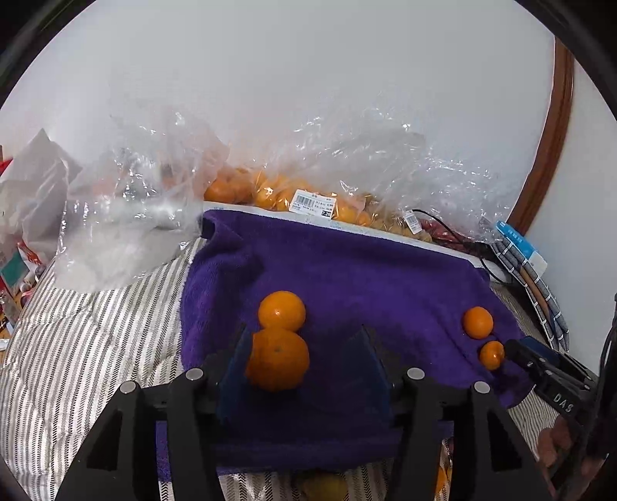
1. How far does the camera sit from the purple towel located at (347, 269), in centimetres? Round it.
25 cm
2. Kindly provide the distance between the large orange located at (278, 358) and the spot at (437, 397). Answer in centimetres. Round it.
9 cm
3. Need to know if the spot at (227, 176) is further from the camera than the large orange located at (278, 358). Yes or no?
yes
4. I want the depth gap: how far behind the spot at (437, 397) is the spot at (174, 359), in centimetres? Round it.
8 cm
